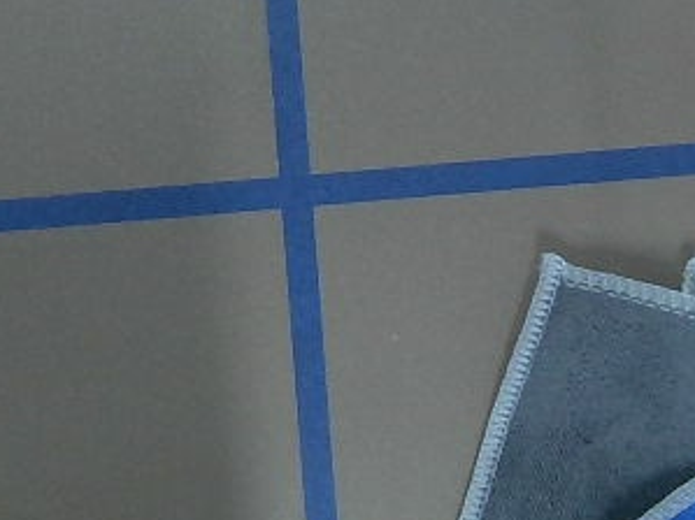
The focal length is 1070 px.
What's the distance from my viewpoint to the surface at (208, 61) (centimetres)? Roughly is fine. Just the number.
35
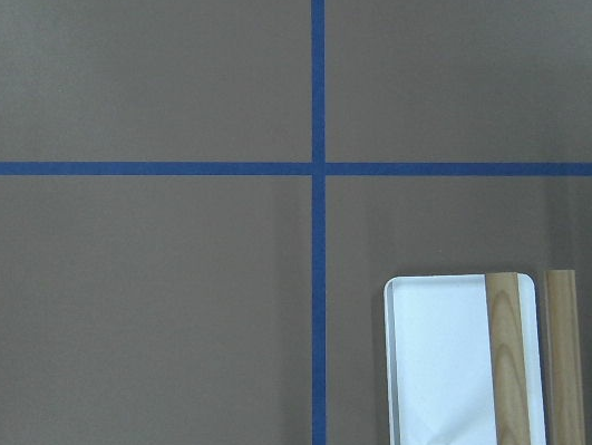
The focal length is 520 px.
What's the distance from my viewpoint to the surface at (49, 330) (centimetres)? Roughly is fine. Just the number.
37
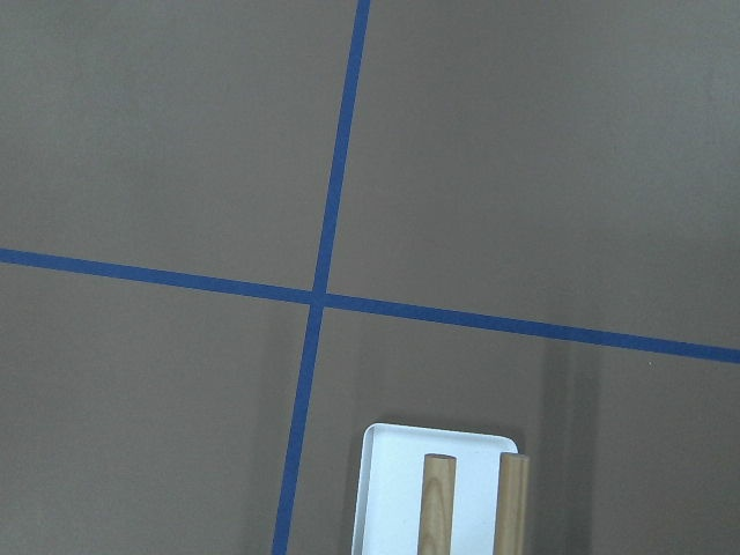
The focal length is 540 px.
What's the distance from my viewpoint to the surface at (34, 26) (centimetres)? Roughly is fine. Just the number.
43
